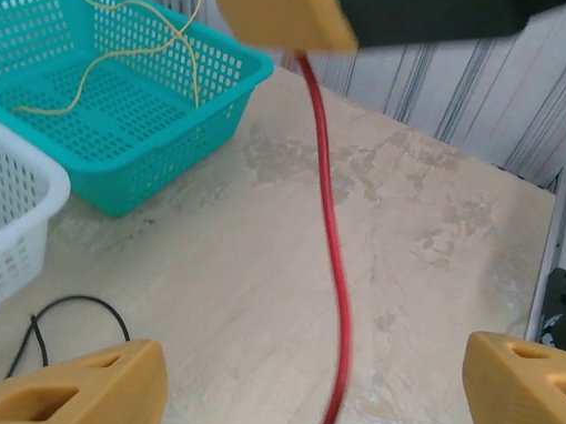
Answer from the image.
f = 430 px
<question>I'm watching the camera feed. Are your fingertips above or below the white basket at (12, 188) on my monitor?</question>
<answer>In the image, the fingertips are below the white basket at (12, 188).</answer>
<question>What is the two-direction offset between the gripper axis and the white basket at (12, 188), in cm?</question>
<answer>Aligning the claw with the white basket at (12, 188) in the gripper's own frame takes 25.2 cm to the left and 8.1 cm down.</answer>
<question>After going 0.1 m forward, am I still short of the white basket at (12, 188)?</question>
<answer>yes</answer>
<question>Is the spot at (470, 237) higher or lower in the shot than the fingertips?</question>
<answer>The spot at (470, 237) is higher in the shot.</answer>
